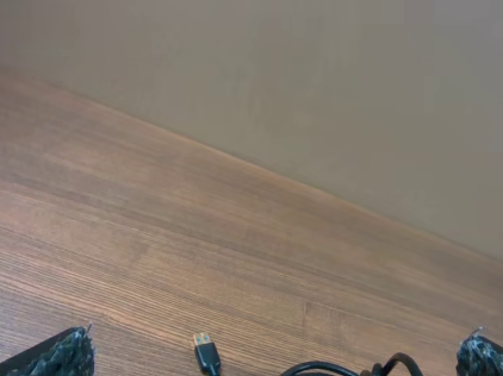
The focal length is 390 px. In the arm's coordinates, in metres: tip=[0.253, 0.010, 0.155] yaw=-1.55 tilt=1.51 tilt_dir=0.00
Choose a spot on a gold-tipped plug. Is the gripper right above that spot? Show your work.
Gold-tipped plug: pixel (205, 348)
Going straight down, the gripper lands: below the picture
Offset right in the picture: about 0.003 m
Offset up in the picture: about 0.133 m
Picture right, in the arm's axes = (cos(yaw), sin(yaw)) = (cos(-1.55), sin(-1.55)) = (0.021, -1.000)
Picture up, in the arm's axes = (-sin(yaw), cos(yaw)) = (1.000, 0.021)
Move = offset right * picture right + offset up * picture up = 0.003 * (0.021, -1.000) + 0.133 * (1.000, 0.021) = (0.133, 0.000) m
Target = tip + move = (0.253, 0.010) + (0.133, 0.000) = (0.386, 0.010) m
Length of the move = sqrt(0.133^2 + 0.000^2) = 0.133 m
Lined up (within 0.02 m)? 0.133 >= 0.02, so no
